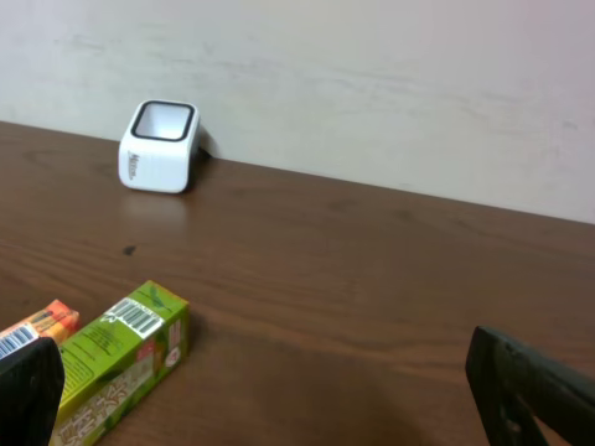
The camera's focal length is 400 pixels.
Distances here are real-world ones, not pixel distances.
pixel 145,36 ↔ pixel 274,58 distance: 18.0 cm
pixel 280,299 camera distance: 36.3 cm
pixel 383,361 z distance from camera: 32.3 cm
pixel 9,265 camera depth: 33.5 cm
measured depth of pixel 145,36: 52.6 cm
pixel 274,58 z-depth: 52.6 cm
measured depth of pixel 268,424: 25.9 cm
